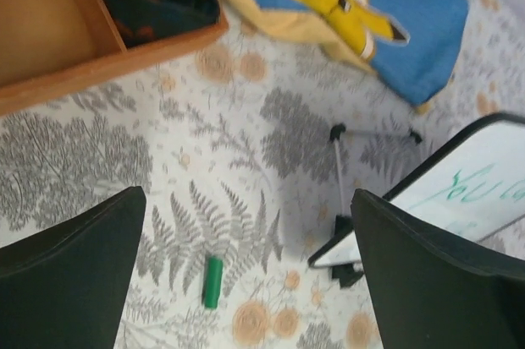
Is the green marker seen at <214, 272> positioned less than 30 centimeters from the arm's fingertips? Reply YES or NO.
YES
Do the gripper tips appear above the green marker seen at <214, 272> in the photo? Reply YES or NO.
YES
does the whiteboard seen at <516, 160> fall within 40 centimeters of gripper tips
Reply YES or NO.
YES
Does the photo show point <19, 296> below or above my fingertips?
below
